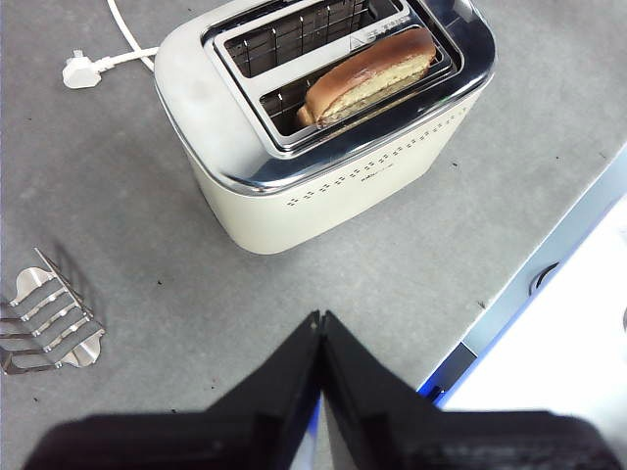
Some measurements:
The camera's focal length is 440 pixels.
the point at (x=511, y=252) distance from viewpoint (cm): 49.1
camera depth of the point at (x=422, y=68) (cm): 32.0
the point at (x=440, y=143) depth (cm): 41.4
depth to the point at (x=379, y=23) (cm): 35.0
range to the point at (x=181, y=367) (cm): 42.8
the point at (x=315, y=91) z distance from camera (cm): 30.3
